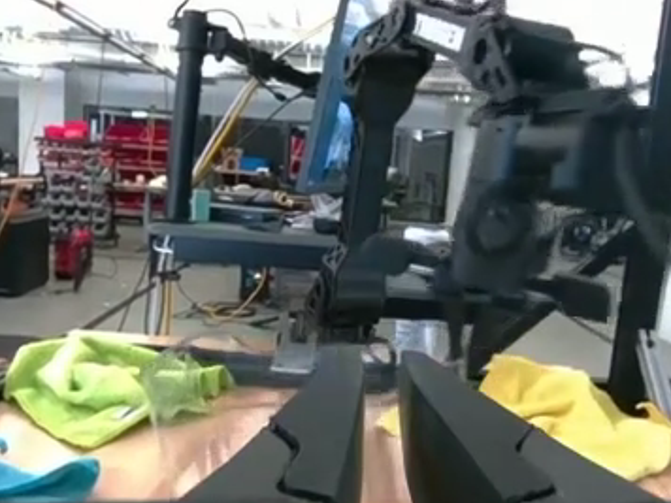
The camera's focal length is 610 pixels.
Input: Is the surface at x=215, y=443 more in the foreground than the surface at x=49, y=102? (Y/N)
Output: Y
Input: in the picture how much farther away the surface at x=121, y=70 is than the surface at x=549, y=479
Output: approximately 4.29 m
Input: What depth would a depth sensor at the camera report for the surface at x=48, y=151?
Output: approximately 3.90 m
Input: does the camera sit more than 3 m from the surface at x=25, y=51
(Y/N)
Output: Y
Input: What's the z-distance of the surface at x=104, y=23 from the camera?
Output: approximately 4.19 m
